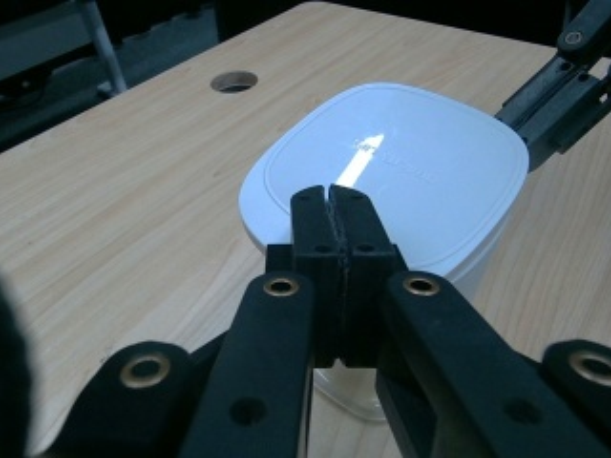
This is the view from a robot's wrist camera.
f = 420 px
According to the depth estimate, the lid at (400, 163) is 13.0 cm from the camera.
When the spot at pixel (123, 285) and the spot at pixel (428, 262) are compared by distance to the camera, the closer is the spot at pixel (428, 262).
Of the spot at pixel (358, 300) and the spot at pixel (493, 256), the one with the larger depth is the spot at pixel (493, 256).
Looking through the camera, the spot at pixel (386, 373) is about 8.2 cm away.
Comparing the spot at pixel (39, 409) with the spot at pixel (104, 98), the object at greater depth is the spot at pixel (104, 98).
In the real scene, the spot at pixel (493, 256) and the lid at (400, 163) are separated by 16.0 cm, point to point.
